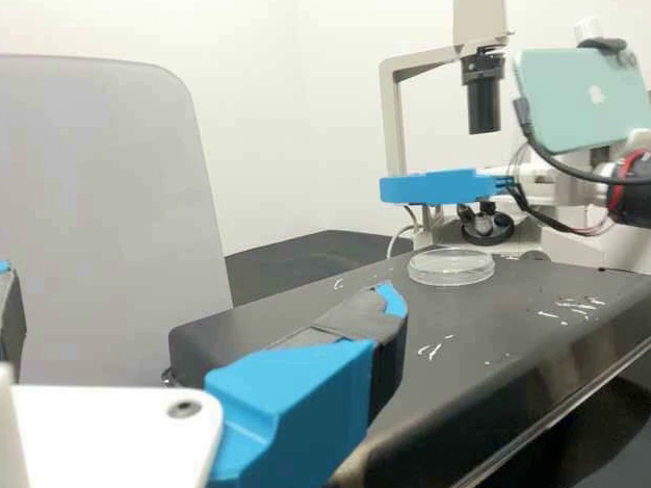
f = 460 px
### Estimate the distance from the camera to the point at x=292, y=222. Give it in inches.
54.2 inches.

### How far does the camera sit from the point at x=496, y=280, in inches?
17.1 inches.

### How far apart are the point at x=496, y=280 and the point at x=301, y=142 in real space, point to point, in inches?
40.8 inches.

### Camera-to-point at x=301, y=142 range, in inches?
54.6 inches.

